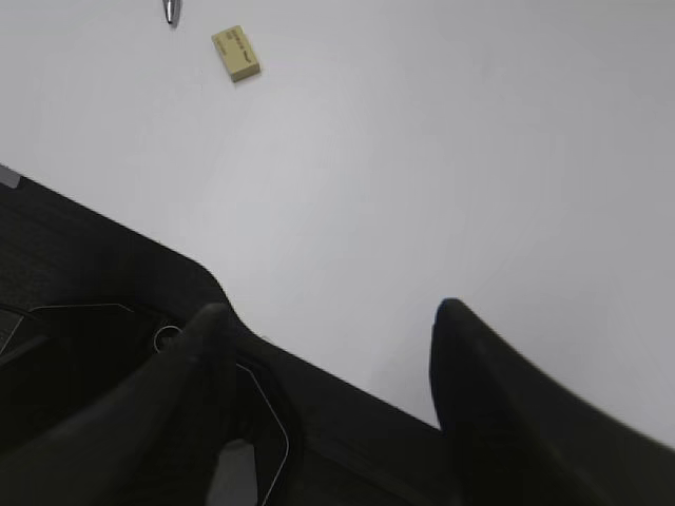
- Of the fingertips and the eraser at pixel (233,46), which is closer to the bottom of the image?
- The fingertips.
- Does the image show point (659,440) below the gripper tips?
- Yes.
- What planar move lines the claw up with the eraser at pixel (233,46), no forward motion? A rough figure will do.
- Left 6 cm, up 4 cm.
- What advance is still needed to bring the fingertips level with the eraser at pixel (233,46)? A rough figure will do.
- Around 27 cm.
